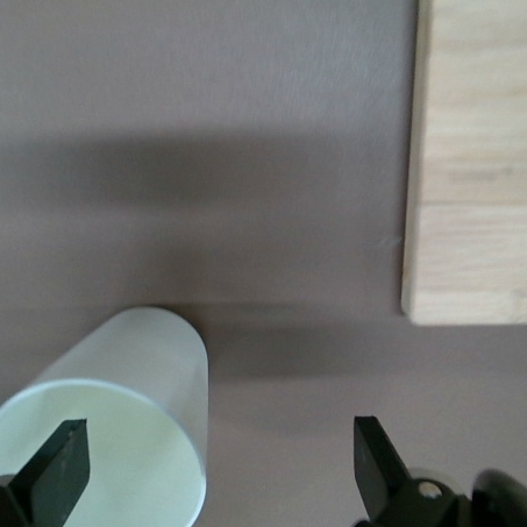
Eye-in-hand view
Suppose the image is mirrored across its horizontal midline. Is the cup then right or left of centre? left
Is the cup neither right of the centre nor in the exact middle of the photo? yes
